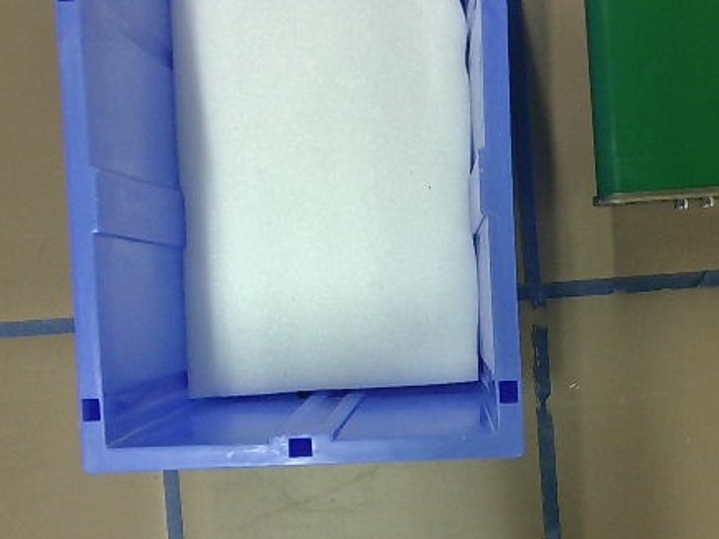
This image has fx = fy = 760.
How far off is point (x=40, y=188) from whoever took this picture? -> 19.7 inches
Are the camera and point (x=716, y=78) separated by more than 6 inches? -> yes
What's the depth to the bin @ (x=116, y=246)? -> 15.0 inches
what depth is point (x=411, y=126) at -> 17.6 inches
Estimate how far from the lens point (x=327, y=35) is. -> 17.9 inches
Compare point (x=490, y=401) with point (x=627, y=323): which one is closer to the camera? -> point (x=490, y=401)
